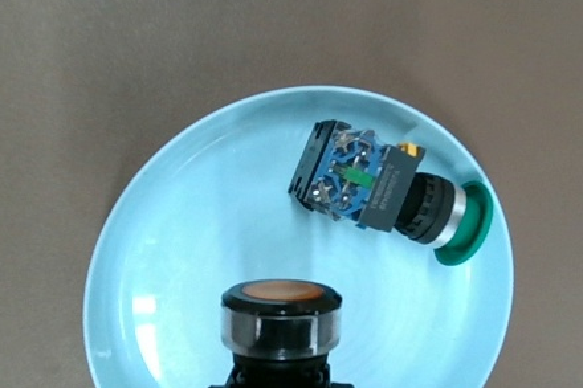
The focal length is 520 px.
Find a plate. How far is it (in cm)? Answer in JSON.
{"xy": [206, 220], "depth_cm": 20.9}
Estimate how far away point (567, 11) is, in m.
0.23
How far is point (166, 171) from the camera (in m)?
0.19
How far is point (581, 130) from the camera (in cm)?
25.1
